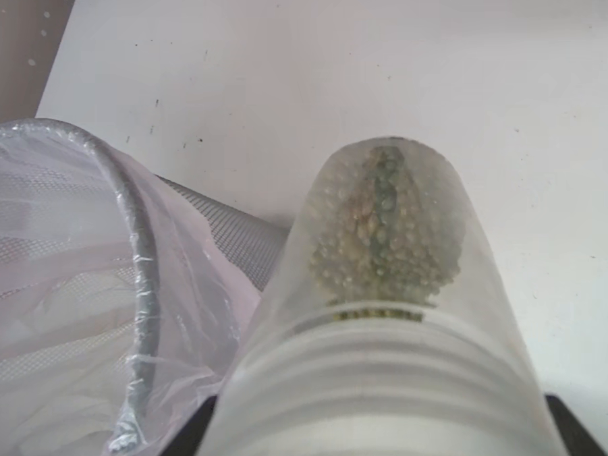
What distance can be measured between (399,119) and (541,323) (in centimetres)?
22.7

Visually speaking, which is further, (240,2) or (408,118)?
(240,2)

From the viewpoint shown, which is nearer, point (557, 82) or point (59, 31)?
point (557, 82)

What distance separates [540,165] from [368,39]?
0.761 ft

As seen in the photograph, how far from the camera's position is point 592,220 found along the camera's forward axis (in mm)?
363

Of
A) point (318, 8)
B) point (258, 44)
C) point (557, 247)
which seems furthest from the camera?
point (258, 44)

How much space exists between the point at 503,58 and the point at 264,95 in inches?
11.02

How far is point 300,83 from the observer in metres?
0.527

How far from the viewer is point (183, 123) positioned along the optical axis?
604 millimetres

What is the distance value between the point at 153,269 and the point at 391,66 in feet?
1.141

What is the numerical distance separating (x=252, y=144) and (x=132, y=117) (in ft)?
0.668

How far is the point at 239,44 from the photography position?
0.582 m

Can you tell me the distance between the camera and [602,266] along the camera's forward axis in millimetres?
356

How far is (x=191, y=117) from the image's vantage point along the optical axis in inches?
23.59

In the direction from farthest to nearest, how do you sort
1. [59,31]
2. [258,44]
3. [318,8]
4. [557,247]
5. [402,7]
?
[59,31]
[258,44]
[318,8]
[402,7]
[557,247]

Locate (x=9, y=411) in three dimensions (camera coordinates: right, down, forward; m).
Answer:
(-0.190, 0.109, 0.358)

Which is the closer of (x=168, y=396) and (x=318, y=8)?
(x=168, y=396)

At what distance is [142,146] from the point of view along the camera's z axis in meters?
0.632

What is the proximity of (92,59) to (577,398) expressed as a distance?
73.7cm

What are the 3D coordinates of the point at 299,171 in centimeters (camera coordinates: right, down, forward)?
(-0.2, -6.1, 51.1)

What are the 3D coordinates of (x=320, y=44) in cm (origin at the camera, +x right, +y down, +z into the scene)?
(2.1, -20.5, 52.2)

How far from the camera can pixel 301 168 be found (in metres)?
0.509

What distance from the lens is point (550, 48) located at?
1.295 feet
